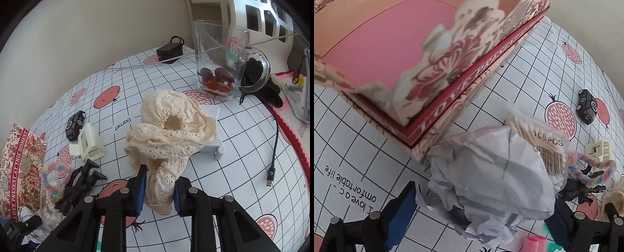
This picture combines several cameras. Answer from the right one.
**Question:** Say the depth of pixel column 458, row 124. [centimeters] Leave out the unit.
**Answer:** 15.3

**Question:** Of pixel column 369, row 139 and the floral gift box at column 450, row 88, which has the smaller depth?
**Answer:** floral gift box at column 450, row 88

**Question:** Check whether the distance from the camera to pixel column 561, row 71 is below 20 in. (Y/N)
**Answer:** Y

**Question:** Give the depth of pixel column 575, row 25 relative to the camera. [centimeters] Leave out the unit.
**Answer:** 32.4

